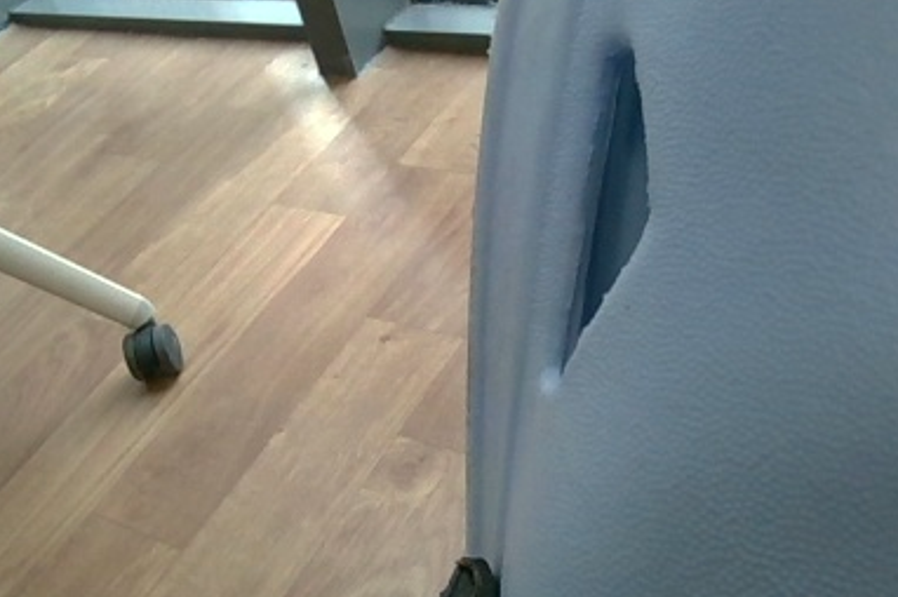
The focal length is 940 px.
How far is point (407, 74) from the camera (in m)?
1.331
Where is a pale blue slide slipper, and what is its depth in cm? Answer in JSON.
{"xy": [847, 264], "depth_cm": 6.3}
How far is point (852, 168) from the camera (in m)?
0.065
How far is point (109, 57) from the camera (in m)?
1.630
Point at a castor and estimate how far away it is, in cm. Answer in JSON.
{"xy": [153, 351], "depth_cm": 94.2}
